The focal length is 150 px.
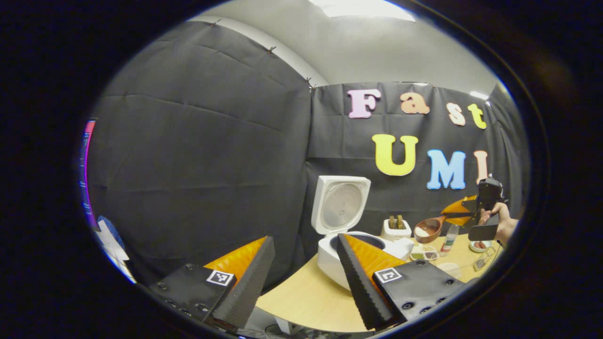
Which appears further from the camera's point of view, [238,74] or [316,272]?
[238,74]

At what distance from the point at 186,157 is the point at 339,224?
2.506ft

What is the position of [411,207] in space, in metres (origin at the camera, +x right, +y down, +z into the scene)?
(0.760, 0.289, 0.838)

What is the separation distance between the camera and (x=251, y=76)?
2.482 ft

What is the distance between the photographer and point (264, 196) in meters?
0.95

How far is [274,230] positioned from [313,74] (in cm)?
332.4

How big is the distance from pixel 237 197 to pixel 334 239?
0.57 metres

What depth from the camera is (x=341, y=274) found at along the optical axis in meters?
0.38

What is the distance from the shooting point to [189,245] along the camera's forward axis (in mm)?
487

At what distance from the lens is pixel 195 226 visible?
53.9cm

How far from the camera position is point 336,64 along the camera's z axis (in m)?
2.27

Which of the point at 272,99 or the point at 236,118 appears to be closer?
the point at 236,118

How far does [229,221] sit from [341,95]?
4.820 feet

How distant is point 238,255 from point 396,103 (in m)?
1.41

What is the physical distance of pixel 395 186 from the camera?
91.7 centimetres

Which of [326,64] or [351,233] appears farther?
[326,64]

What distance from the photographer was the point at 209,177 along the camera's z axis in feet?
2.05

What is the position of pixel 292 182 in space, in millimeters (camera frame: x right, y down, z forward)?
(-89, 93, 1165)

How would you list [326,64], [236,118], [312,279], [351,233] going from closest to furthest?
[312,279], [351,233], [236,118], [326,64]

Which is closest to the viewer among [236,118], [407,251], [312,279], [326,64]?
[407,251]

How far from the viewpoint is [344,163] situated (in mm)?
1124

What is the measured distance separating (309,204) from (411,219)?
0.83 m

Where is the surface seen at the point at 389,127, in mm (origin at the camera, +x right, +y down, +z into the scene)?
(666, -395, 985)
